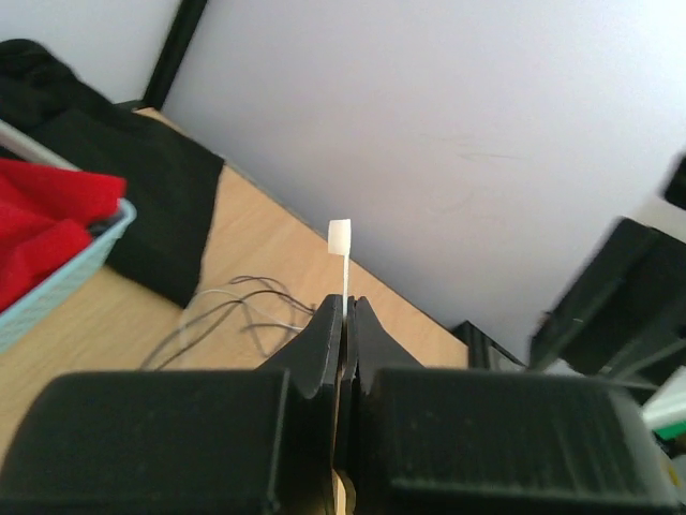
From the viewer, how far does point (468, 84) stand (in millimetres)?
641

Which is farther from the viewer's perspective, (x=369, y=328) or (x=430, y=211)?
(x=430, y=211)

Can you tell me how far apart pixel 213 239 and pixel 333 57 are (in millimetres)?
351

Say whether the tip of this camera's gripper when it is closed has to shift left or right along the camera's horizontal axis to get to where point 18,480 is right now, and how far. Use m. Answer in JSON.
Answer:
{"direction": "left", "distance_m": 0.017}

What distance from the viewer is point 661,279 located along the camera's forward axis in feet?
0.797

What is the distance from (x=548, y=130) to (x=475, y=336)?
0.398 m

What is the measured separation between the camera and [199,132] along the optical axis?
78.4cm

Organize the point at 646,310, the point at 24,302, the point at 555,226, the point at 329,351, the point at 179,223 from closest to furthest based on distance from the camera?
the point at 329,351
the point at 646,310
the point at 24,302
the point at 179,223
the point at 555,226

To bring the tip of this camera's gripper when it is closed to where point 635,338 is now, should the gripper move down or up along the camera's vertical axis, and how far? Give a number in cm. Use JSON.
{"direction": "down", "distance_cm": 2.9}

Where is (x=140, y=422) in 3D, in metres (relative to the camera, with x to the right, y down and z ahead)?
(-0.016, 0.013, 0.032)

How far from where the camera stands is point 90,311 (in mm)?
398

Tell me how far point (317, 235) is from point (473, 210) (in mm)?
276

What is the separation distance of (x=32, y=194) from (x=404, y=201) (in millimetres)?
545

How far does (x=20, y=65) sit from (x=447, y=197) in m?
0.607

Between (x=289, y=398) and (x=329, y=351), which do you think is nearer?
(x=289, y=398)

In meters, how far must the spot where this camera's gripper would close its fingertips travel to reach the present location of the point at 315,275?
0.507

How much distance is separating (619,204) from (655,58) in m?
0.213

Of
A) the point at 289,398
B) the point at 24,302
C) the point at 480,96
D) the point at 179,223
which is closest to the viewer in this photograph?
the point at 289,398

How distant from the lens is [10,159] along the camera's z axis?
392 millimetres

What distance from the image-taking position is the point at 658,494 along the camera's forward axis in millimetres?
29

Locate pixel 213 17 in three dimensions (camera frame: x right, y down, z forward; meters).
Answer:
(-0.213, -0.395, 0.682)

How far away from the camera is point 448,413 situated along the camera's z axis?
3.2cm

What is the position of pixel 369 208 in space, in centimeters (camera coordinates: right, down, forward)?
(4.7, -9.2, 77.7)

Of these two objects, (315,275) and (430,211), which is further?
(430,211)

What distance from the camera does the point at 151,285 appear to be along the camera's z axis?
1.480 ft

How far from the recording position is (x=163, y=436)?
0.104 ft

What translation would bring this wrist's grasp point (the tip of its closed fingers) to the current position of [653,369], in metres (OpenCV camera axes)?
(0.197, 0.051, 0.106)
